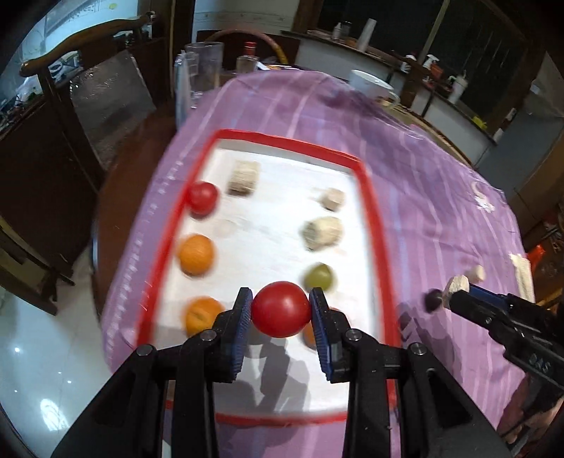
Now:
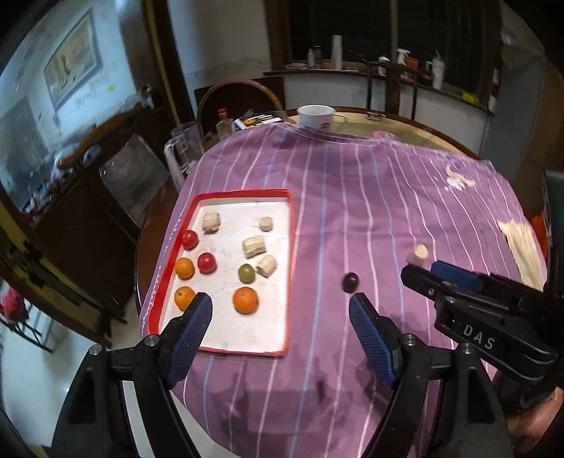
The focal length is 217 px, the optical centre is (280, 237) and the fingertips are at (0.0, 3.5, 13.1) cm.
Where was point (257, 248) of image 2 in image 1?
[335, 238]
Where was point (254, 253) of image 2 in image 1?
[326, 245]
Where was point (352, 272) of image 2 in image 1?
[436, 289]
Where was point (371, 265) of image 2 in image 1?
[442, 281]
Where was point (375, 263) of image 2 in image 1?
[445, 278]
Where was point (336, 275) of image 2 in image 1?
[418, 290]
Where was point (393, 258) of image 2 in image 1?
[455, 274]
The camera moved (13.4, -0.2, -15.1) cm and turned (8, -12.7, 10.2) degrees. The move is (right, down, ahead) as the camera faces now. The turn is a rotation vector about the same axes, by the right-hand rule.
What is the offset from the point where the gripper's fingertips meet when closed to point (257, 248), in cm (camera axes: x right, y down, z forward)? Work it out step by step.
In image 1: (335, 238)
Lens distortion: small
Corrected for the turn = (335, 238) rotated by (-8, 12.7, -10.2) degrees = (393, 255)
Parallax in x = 393 - 257 = 136 px
Pixels from centre = 393 - 280 = 113 px
Depth = (focal length * move right - pixels from centre * move ahead) / parallax = (217 * 13.4 - 113 * (-15.1)) / 136 = (2907.8 - (-1706.3)) / 136 = 4614.1 / 136 = 33.9 cm
Right of the camera = (x - centre x) * depth / focal length = (257 - 280) * 33.9 / 217 = -3.6 cm
Down from the camera = (y - centre y) * depth / focal length = (248 - 237) * 33.9 / 217 = 1.7 cm
Offset = (right, down, depth) - fingertips = (-3.6, 1.7, 33.9) - (0.0, 3.5, 13.1) = (-3.6, -1.8, 20.8) cm
Between the fingers? no
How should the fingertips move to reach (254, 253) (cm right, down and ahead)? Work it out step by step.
In image 1: (326, 245)
Lens distortion: small
Corrected for the turn = (326, 245) rotated by (-8, 12.7, -10.2) degrees = (384, 264)
Parallax in x = 384 - 254 = 130 px
Pixels from centre = 384 - 280 = 104 px
Depth = (focal length * move right - pixels from centre * move ahead) / parallax = (217 * 13.4 - 104 * (-15.1)) / 130 = (2907.8 - (-1570.4)) / 130 = 4478.2 / 130 = 34.4 cm
Right of the camera ~ -4.3 cm
Down from the camera ~ 2.7 cm
Offset = (right, down, depth) - fingertips = (-4.3, 2.7, 34.4) - (0.0, 3.5, 13.1) = (-4.3, -0.8, 21.3) cm
Between the fingers? no
